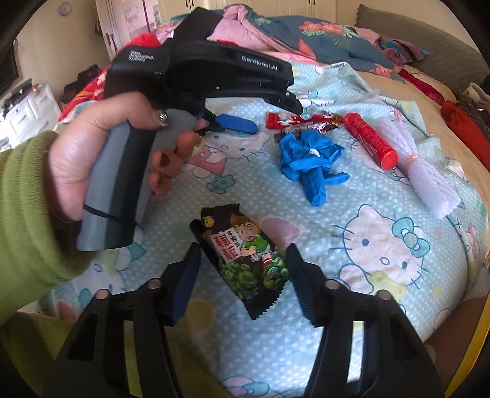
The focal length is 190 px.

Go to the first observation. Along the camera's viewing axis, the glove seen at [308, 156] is 0.154 m out.
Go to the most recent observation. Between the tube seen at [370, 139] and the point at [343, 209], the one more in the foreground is the point at [343, 209].
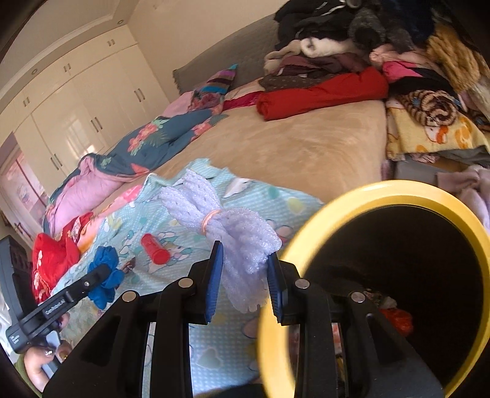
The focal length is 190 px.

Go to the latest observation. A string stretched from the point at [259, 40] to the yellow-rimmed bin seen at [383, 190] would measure 1.449 m.
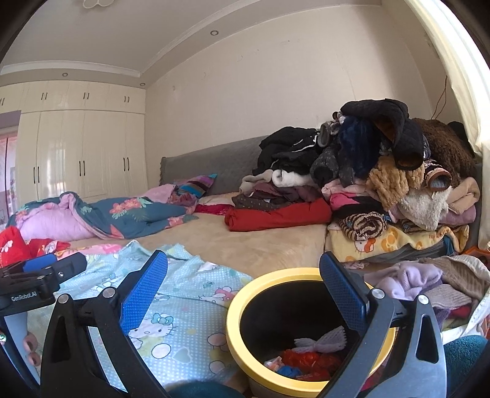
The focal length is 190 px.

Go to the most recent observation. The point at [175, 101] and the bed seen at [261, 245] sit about 2.569 m from each other.
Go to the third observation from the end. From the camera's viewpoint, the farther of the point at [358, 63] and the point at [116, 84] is the point at [358, 63].
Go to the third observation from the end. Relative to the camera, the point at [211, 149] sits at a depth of 0.210 m.
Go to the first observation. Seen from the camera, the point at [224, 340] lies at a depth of 0.095 m.
